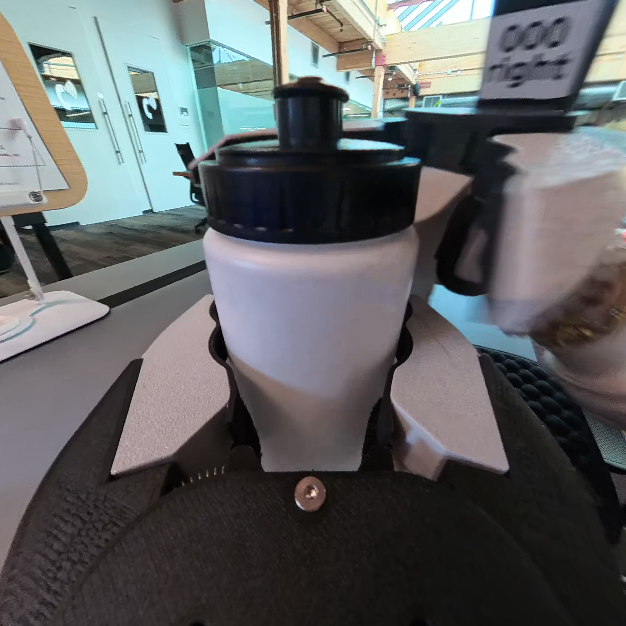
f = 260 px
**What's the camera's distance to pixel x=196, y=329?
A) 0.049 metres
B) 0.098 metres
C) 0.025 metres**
B) 0.098 metres

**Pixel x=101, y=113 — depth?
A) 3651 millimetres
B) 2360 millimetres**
A) 3651 millimetres

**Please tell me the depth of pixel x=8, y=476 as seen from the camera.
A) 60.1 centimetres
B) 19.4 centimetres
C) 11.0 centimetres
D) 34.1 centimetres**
B) 19.4 centimetres

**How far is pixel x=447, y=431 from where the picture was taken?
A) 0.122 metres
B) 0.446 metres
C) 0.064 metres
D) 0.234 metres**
C) 0.064 metres

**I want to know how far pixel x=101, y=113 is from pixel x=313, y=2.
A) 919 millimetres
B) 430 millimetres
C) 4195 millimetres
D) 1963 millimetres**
C) 4195 millimetres

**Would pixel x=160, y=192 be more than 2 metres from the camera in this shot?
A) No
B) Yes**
B) Yes

